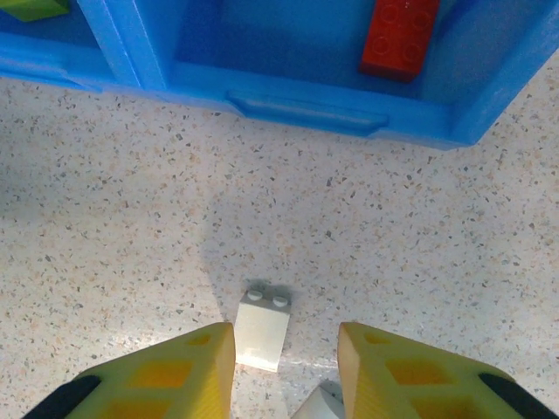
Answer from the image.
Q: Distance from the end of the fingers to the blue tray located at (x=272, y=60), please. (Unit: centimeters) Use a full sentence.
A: The distance separating the blue tray located at (x=272, y=60) from the fingertips is 16.8 cm.
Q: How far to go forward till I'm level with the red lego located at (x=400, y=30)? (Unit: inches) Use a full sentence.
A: Moving straight along its axis, the tool tip reaches the level of the red lego located at (x=400, y=30) after 5.3 in.
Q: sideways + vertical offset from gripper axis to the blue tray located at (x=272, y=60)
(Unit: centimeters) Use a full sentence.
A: The in-plane displacement from the gripper axis to the blue tray located at (x=272, y=60) amounts to 0.7 cm left and 6.4 cm up.
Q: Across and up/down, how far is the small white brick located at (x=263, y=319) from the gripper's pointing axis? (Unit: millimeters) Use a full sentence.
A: Aligning the claw with the small white brick located at (x=263, y=319) in the end effector's frame takes 12 mm left and 75 mm down.
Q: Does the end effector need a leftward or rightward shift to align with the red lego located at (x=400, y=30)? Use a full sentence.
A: Relative to the gripper, the red lego located at (x=400, y=30) is on the right.
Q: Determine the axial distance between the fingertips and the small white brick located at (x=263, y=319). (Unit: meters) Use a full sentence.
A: In the pointing direction, the distance still to close between the jaws and the small white brick located at (x=263, y=319) is 0.087 m.
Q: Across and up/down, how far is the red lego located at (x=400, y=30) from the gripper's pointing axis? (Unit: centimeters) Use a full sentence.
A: The alignment correction needed for the red lego located at (x=400, y=30) in gripper coordinates is 6.1 cm right and 8.0 cm up.
